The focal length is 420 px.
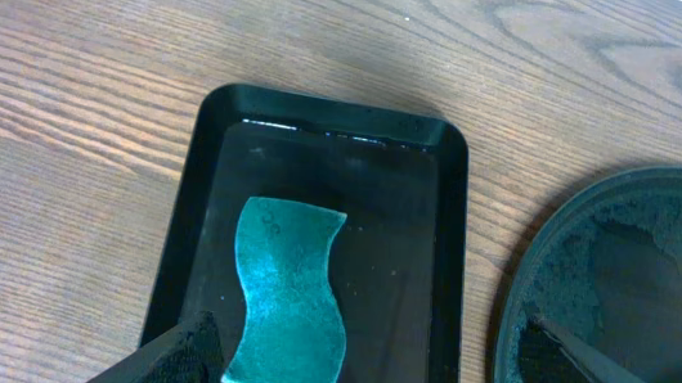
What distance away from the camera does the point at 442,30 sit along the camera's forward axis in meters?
0.37

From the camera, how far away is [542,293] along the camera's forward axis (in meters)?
0.30

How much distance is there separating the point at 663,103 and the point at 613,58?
0.209 feet

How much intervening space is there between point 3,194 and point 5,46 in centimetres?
11.7

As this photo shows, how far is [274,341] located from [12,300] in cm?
16.9

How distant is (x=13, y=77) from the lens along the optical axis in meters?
0.32

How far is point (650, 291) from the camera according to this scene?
1.030 feet

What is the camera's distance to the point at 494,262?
1.023ft

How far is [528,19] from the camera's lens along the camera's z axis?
386 mm

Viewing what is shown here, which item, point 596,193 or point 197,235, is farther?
point 596,193

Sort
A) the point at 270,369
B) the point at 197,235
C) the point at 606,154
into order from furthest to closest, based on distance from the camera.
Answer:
the point at 606,154
the point at 197,235
the point at 270,369

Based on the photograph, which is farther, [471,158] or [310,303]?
[471,158]

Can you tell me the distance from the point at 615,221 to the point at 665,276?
59 millimetres

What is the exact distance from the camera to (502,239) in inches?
12.53

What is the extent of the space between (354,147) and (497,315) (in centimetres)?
16.6

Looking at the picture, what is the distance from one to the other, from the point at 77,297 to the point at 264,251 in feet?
0.41

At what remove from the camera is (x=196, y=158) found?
11.78 inches

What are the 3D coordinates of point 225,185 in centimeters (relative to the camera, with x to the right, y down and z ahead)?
(-8.2, -0.4, 30.8)

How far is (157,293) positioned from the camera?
260 millimetres

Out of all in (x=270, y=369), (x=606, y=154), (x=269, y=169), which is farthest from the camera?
(x=606, y=154)

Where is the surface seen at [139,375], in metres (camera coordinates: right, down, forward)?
(-0.032, 0.029, 0.068)

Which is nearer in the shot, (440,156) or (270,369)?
(270,369)

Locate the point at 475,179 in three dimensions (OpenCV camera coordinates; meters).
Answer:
(0.109, -0.010, 0.331)
